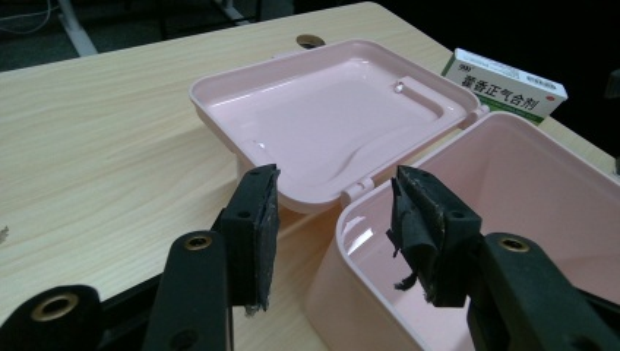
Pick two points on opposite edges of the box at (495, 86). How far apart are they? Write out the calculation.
Real span ~ 14.5 cm
Edge pixels: (445, 68), (556, 108)
Span in the image = sqrt((556 - 445)**2 + (108 - 68)**2) = 118 px
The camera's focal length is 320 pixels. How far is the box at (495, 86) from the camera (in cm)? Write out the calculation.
Distance = focal length * real span / span in the image = 320 * 14.5 / 118 = 39.3 cm
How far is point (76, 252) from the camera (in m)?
0.26
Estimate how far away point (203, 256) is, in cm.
6.5
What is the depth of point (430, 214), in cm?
8.3
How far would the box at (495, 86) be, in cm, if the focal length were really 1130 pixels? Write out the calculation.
Distance = focal length * real span / span in the image = 1130 * 14.5 / 118 = 138.9 cm
